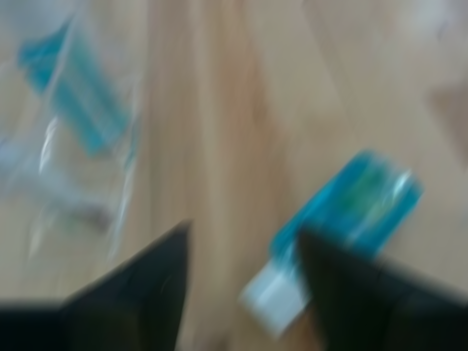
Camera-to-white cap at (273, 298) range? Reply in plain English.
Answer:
Depth: 12.2 centimetres.
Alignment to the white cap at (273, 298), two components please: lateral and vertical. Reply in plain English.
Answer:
Slide 1.2 centimetres right and 3.0 centimetres down.
